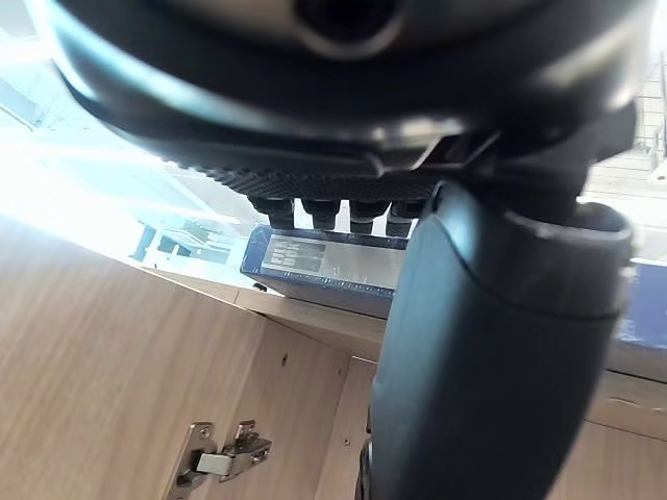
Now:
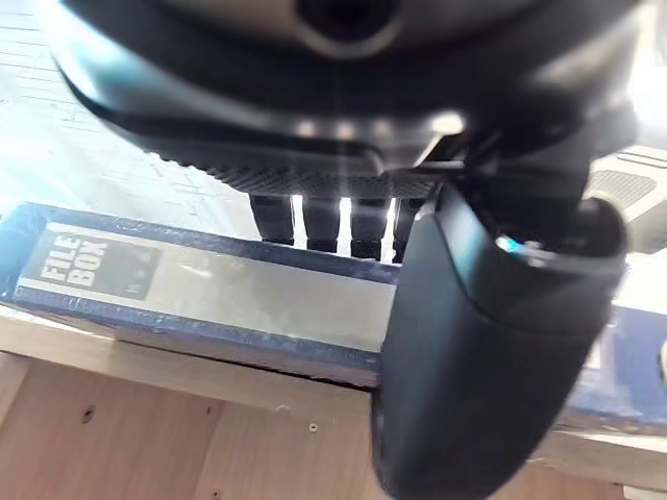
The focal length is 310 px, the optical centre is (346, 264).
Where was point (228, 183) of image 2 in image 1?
on the gripper
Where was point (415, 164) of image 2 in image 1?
on the gripper
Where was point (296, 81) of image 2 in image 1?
on the gripper
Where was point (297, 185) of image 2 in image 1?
on the gripper
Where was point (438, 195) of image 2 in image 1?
on the gripper
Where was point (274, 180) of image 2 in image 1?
on the gripper
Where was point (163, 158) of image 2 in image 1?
on the gripper
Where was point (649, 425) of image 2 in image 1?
out of view
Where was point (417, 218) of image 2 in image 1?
on the gripper
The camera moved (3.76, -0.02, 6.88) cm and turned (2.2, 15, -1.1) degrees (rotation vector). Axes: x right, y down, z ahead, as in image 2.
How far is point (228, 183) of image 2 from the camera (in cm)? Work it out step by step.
Same point in image 1: it moves with the camera, so can't triangulate
Estimated depth ~ 8.1 cm
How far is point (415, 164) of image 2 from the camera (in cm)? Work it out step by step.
Same point in image 1: it moves with the camera, so can't triangulate
Estimated depth ~ 5.6 cm
